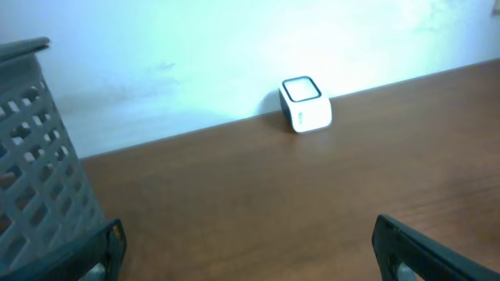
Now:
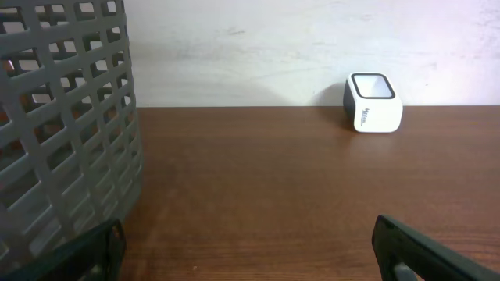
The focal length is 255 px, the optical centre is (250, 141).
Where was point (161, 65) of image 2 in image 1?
[99, 111]
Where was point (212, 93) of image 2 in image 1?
[158, 126]
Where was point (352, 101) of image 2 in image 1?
[287, 107]
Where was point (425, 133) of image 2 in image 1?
[354, 120]
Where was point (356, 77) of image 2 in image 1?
[286, 84]
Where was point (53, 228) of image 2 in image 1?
out of view
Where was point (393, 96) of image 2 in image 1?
[320, 95]
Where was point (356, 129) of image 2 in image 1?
[296, 130]
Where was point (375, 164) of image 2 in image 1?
[316, 160]
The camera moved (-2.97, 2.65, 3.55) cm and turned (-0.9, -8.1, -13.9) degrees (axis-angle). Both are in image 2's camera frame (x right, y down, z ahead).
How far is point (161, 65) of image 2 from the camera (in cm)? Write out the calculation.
Match in image 1: (99, 111)
Lens distortion: small
With the camera's turn undone = (99, 111) rotated by (0.9, 8.1, 13.9) degrees = (155, 80)
Disparity in y = 80 - 65 = 15 px
Pixels from centre = 80 - 141 = -61 px
Depth = (focal length * move down - pixels from centre * move ahead) / disparity = (255 * 2.65 - (-61) * 3.55) / 15 = (675.75 - (-216.55)) / 15 = 892.3 / 15 = 59.5 cm
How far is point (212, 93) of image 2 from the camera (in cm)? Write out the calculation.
Match in image 1: (158, 126)
Lens distortion: small
With the camera's turn undone = (158, 126) rotated by (0.9, 8.1, 13.9) degrees = (203, 106)
Disparity in y = 106 - 93 = 13 px
Pixels from centre = 106 - 141 = -35 px
Depth = (focal length * move down - pixels from centre * move ahead) / disparity = (255 * 2.65 - (-35) * 3.55) / 13 = (675.75 - (-124.25)) / 13 = 800 / 13 = 61.5 cm
